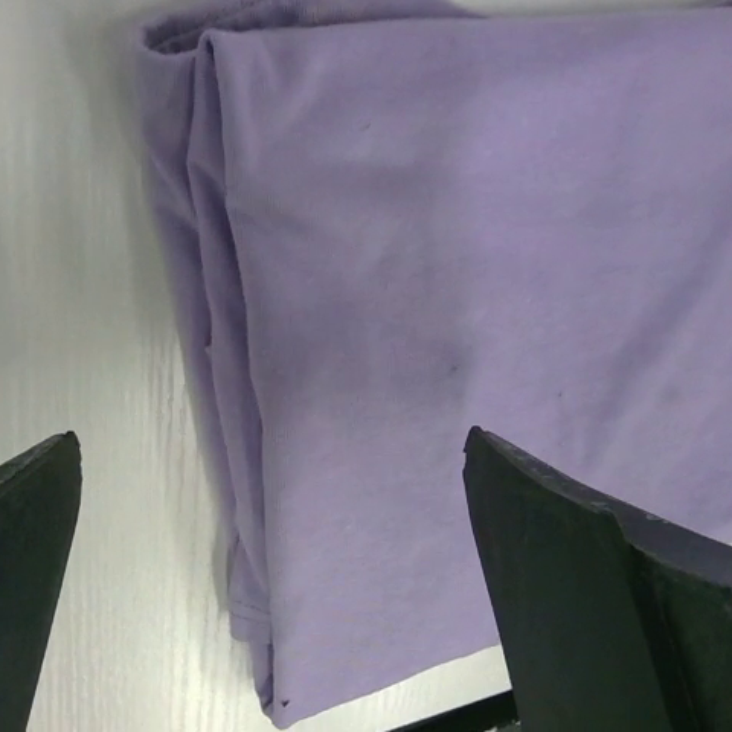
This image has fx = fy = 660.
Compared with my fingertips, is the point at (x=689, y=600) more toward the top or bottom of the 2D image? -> bottom
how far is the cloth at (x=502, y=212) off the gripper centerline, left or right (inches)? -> 2.8 inches right
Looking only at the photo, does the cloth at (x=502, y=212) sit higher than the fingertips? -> yes
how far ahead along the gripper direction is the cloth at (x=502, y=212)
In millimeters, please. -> approximately 85 millimeters
